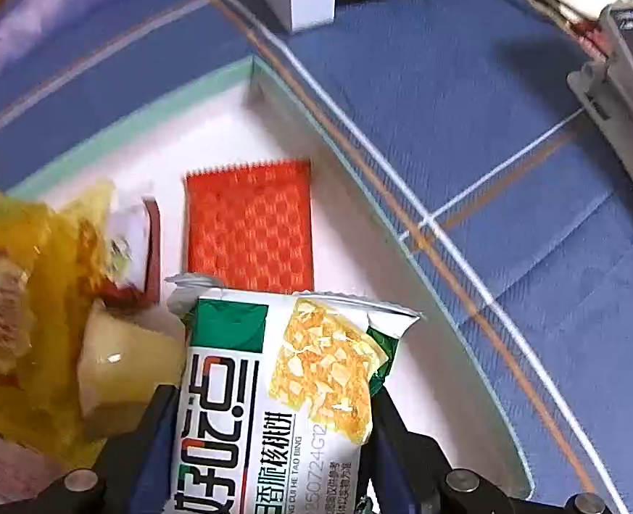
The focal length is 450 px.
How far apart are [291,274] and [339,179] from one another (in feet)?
0.153

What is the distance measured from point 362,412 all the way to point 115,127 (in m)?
0.180

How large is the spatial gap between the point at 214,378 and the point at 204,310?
17 millimetres

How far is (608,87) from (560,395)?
0.191 metres

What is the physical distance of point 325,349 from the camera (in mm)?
103

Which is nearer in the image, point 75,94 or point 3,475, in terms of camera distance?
point 3,475

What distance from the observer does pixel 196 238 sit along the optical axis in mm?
195

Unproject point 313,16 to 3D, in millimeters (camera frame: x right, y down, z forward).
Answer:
(2, -147, 244)

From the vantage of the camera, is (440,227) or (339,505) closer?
(339,505)

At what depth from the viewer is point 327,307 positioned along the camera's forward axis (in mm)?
108

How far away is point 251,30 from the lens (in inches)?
10.20

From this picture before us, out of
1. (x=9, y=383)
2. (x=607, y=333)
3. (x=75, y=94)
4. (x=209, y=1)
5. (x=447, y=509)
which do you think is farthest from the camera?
(x=209, y=1)

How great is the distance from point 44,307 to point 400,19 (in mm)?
261

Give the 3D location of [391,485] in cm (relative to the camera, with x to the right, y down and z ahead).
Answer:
(1.7, 4.8, 8.5)

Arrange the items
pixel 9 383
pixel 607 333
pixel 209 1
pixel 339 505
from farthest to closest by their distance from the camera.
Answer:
pixel 209 1 → pixel 607 333 → pixel 9 383 → pixel 339 505

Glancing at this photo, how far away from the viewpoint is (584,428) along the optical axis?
165mm

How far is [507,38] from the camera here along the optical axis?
0.251 m

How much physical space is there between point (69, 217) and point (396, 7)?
24.1 centimetres

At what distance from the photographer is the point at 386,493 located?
0.287ft

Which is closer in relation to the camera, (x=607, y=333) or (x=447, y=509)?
(x=447, y=509)

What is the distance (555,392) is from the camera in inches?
6.78

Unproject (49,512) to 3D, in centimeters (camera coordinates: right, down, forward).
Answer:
(-4.6, 4.5, 5.8)

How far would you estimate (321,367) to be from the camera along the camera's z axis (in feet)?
0.333
